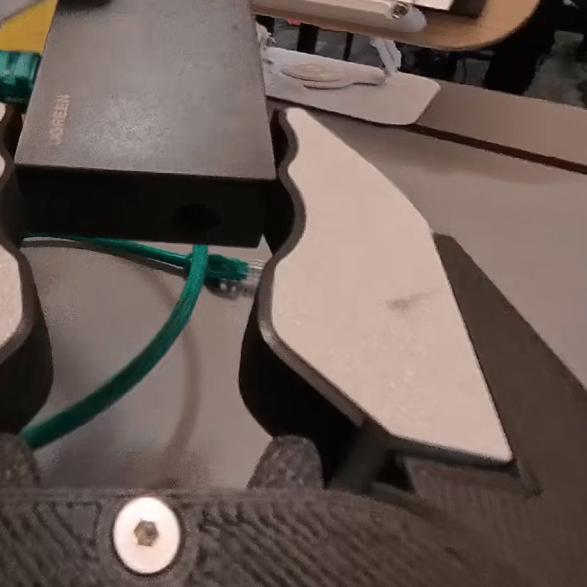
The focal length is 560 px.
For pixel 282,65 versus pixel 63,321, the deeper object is pixel 282,65.
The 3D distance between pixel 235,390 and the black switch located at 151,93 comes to 0.144 m.
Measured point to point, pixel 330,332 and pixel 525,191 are 0.380 m apart.
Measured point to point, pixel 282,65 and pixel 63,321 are 0.411 m apart.
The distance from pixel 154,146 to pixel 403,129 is 0.414 m.
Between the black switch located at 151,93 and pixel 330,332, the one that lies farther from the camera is the black switch located at 151,93.
